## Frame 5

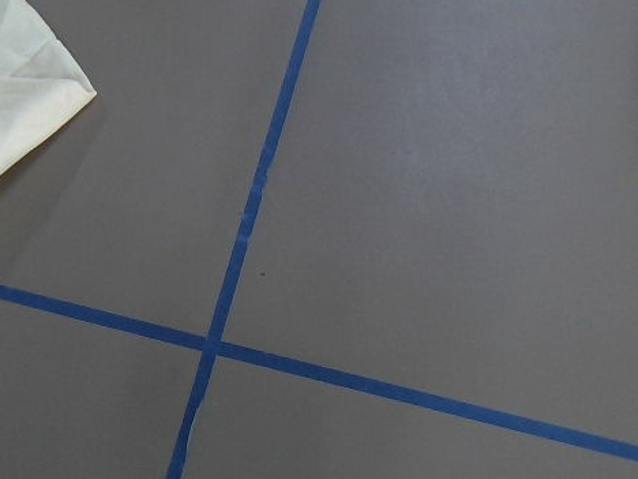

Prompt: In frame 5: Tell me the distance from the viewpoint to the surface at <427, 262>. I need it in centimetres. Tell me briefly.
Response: I'd say 44.3 centimeters.

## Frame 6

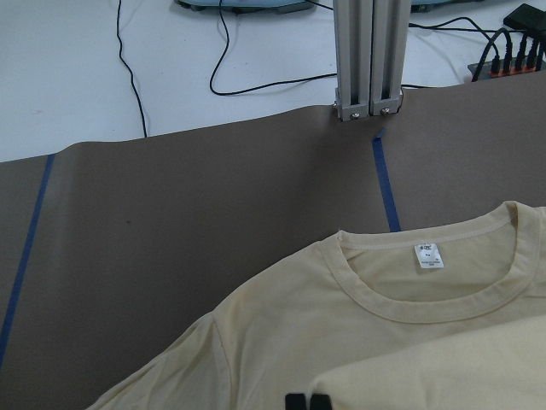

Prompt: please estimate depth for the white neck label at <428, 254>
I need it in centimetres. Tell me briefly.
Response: Close to 35.4 centimeters.

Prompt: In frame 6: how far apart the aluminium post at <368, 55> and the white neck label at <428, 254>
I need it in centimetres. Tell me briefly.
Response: Roughly 19.1 centimeters in a straight line.

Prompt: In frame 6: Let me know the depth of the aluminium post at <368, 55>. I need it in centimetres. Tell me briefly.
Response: Roughly 36.8 centimeters.

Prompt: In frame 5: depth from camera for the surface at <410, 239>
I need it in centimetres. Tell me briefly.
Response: It's about 44.7 centimeters away.

